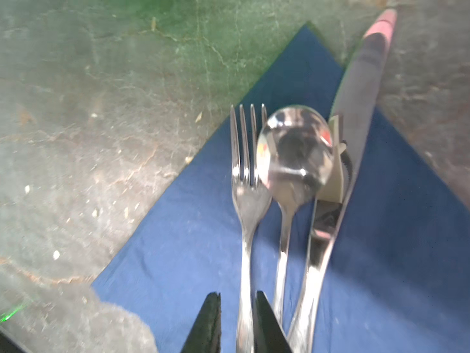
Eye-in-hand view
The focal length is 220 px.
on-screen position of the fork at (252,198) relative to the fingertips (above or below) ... above
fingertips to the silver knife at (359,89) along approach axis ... 1.6 in
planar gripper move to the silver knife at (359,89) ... 2.2 in right / 3.1 in up
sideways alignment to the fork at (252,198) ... 0.4 in right
